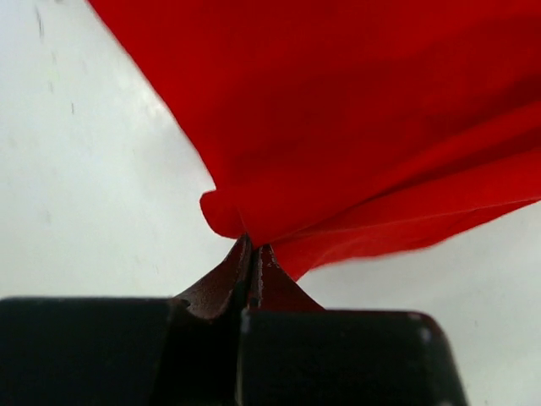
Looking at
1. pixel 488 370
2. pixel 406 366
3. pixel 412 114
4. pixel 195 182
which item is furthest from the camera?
pixel 488 370

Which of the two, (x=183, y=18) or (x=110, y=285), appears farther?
(x=110, y=285)

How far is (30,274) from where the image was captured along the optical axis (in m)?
0.244

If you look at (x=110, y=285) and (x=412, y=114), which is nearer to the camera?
(x=412, y=114)

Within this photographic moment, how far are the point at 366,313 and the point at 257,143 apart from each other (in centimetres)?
17.7

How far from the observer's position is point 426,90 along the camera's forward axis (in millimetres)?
193

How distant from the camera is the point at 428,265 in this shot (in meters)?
0.262

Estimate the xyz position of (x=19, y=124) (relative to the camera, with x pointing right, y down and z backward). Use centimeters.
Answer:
(-15.2, -4.9, -20.0)

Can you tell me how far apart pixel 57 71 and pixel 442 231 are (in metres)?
0.273

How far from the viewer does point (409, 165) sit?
0.639 ft

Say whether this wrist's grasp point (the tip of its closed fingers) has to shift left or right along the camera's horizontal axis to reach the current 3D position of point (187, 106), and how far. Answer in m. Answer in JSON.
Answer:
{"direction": "left", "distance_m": 0.043}

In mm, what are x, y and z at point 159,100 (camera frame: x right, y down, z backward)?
(-66, -63, -198)

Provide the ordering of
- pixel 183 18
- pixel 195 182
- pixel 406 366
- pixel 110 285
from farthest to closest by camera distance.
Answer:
pixel 110 285, pixel 195 182, pixel 183 18, pixel 406 366

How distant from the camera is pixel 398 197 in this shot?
7.73 inches

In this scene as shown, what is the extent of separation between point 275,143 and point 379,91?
6.8cm

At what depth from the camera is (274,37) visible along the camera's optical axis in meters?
0.179

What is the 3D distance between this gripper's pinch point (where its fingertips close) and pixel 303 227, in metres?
0.037

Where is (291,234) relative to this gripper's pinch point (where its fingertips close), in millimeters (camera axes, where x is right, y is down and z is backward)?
(17, -2, -23)

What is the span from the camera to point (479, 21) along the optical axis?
0.592 feet

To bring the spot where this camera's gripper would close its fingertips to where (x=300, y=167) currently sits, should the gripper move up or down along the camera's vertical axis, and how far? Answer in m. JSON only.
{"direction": "up", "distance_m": 0.040}

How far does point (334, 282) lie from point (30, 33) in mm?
255

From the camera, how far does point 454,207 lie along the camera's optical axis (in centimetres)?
20.4

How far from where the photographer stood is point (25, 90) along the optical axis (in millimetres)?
192

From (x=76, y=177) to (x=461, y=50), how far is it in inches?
9.77

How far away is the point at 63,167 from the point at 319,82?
170 millimetres

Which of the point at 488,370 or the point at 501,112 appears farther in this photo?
the point at 488,370

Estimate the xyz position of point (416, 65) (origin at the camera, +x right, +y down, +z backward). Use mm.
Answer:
(84, -80, -188)
